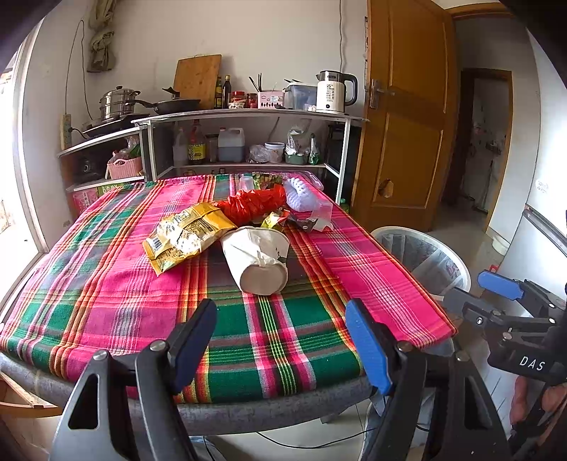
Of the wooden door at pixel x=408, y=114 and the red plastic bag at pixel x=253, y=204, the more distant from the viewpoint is the wooden door.
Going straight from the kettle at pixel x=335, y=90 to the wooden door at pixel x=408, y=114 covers 52.0 centimetres.
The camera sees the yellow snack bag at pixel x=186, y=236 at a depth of 25.6 centimetres.
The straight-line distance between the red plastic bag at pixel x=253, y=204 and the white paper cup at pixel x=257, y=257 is 13.5 centimetres.
